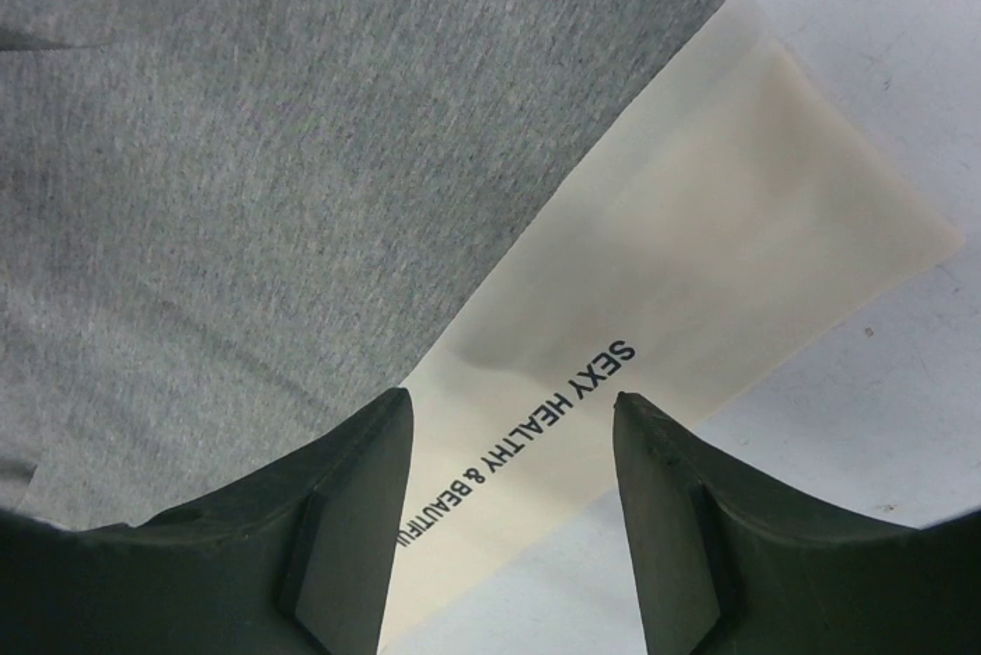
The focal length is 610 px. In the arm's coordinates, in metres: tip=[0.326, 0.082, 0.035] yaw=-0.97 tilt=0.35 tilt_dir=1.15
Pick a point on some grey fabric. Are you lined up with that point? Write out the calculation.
Grey fabric: pixel (240, 187)
Going straight down, the gripper lands at: (527, 346)
Gap right in the picture ≈ -0.076 m
Gap up in the picture ≈ 0.041 m
Picture right, in the arm's axes = (cos(yaw), sin(yaw)) = (cos(-0.97), sin(-0.97)) = (0.565, -0.825)
Picture up, in the arm's axes = (-sin(yaw), cos(yaw)) = (0.825, 0.565)
Move = gap right · picture right + gap up · picture up = -0.076 · (0.565, -0.825) + 0.041 · (0.825, 0.565) = (-0.009, 0.086) m
Goal = tip + move = (0.326, 0.082) + (-0.009, 0.086) = (0.317, 0.168) m
Distance to move = √((-0.009)² + 0.086²) = 0.086 m
Lined up (within 0.02 m)? 0.086 ≥ 0.02, so no
